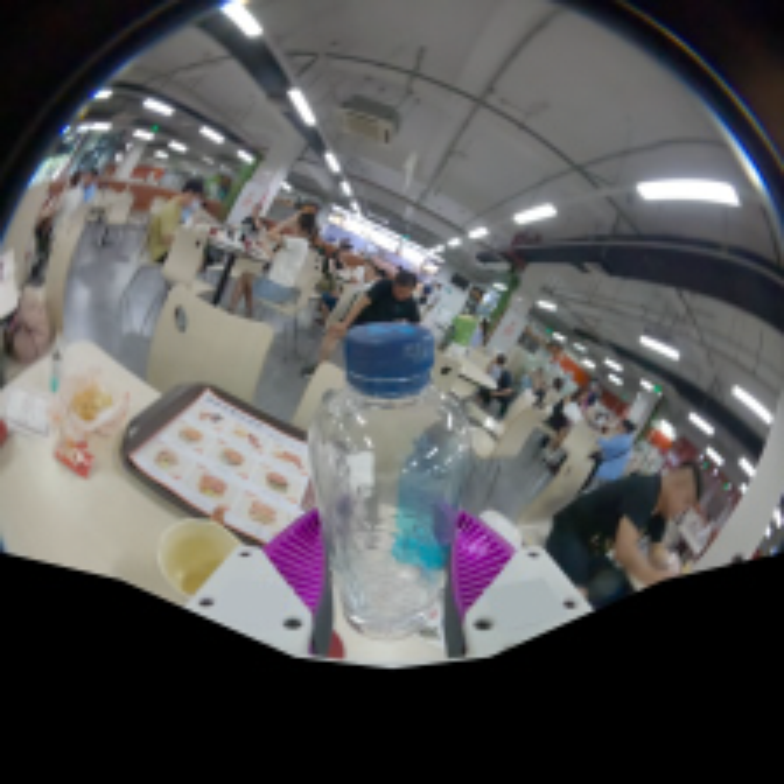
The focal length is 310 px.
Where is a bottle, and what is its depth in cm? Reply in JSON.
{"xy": [390, 456], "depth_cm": 8.5}
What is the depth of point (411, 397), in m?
0.091
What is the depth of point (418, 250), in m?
7.114
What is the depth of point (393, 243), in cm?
700.2
